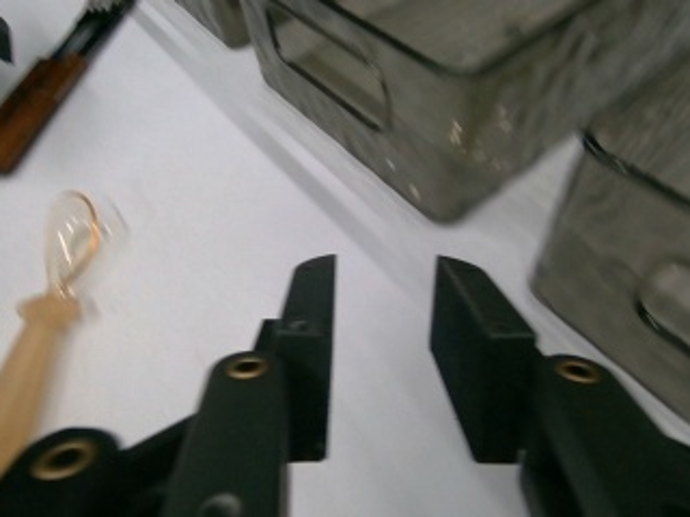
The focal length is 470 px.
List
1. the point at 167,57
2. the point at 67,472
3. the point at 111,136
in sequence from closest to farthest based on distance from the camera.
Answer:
the point at 67,472 → the point at 111,136 → the point at 167,57

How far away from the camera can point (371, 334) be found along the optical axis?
0.179 metres

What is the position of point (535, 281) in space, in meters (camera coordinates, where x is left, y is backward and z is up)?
(-0.071, -0.175, -0.008)

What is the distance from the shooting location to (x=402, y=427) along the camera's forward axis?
159 mm

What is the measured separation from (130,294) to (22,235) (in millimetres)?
76

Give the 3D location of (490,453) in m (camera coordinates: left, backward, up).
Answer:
(-0.024, -0.076, -0.032)

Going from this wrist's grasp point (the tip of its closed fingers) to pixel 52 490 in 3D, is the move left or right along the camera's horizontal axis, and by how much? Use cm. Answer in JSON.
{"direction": "left", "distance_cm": 4.0}

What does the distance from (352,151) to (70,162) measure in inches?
6.14

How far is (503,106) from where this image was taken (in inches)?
6.34

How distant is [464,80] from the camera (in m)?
0.140

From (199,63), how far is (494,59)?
0.210 m

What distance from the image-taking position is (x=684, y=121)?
0.190m

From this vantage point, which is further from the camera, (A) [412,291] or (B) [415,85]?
(A) [412,291]

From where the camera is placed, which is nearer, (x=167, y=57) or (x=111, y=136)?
(x=111, y=136)

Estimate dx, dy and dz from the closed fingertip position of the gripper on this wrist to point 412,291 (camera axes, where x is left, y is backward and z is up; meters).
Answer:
(-0.020, -0.074, -0.007)

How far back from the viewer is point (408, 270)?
0.192 metres

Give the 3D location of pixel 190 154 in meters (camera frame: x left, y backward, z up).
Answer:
(0.081, -0.245, 0.055)

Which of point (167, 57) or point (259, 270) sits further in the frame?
point (167, 57)

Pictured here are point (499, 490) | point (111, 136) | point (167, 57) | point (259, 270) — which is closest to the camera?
point (499, 490)

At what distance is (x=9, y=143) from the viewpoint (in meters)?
0.251

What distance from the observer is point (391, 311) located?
183mm

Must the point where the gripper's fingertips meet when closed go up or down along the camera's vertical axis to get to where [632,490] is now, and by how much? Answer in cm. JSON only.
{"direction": "down", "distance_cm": 1.7}

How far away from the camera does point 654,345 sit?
0.142m

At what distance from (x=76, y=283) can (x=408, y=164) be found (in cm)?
15.5

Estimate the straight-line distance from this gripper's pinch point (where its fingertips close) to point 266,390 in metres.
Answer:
0.053

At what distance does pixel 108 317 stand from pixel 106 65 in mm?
191

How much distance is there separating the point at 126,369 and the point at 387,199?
0.428ft
